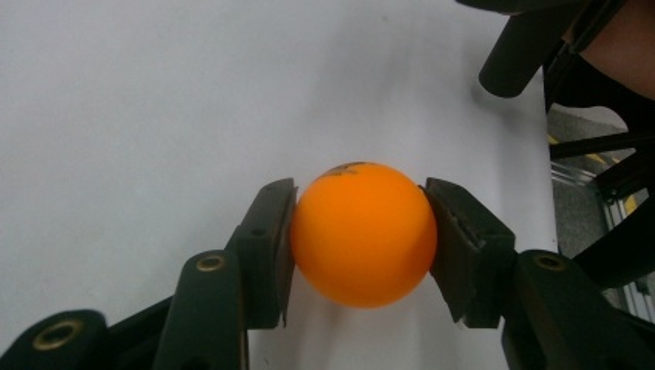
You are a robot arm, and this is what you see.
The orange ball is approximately 3.2 centimetres in width.
